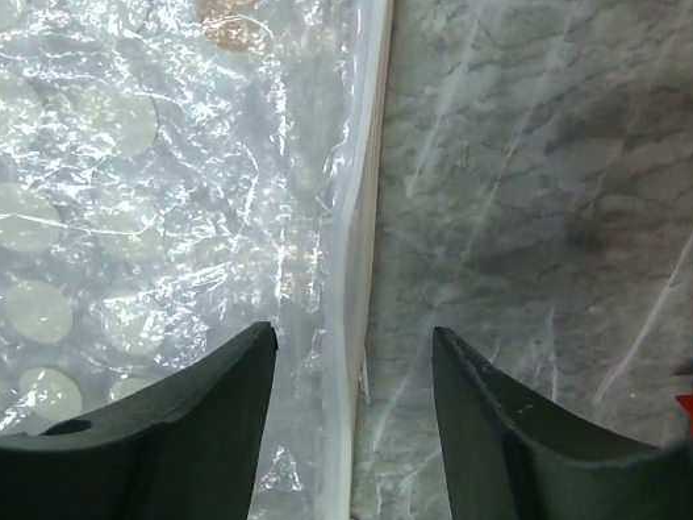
more distant of pixel (x=524, y=20) / pixel (x=549, y=310):
pixel (x=549, y=310)
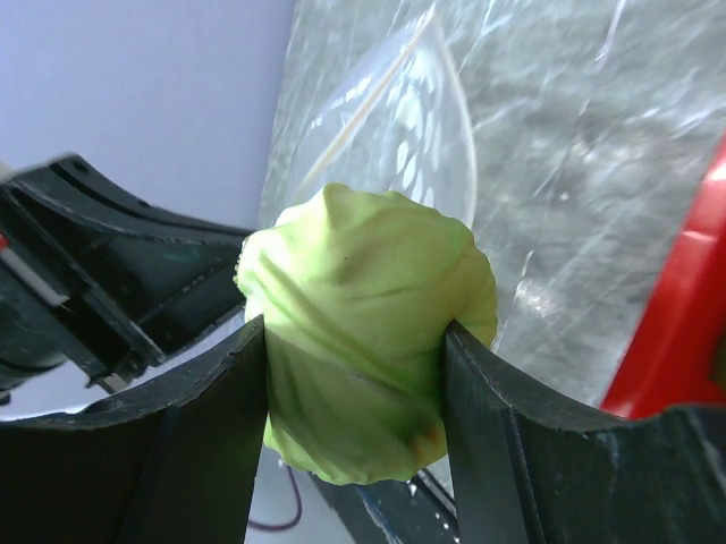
more distant of pixel (x=68, y=294) / pixel (x=315, y=34):
pixel (x=315, y=34)
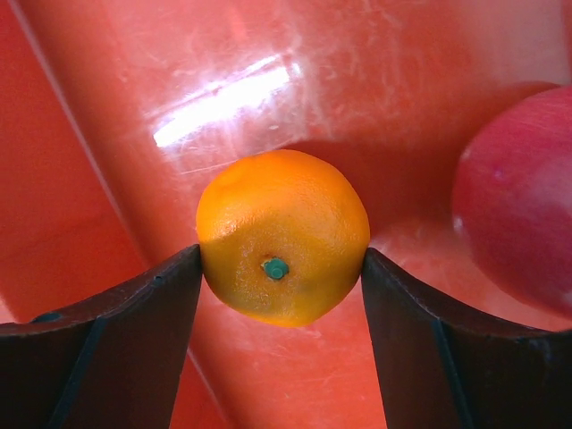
more distant of pixel (x=105, y=391) / pixel (x=423, y=260):
pixel (x=423, y=260)
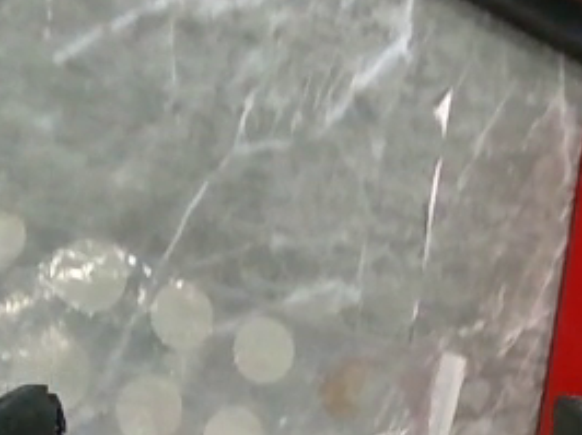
more distant of pixel (x=539, y=390) / pixel (x=217, y=315):
pixel (x=539, y=390)
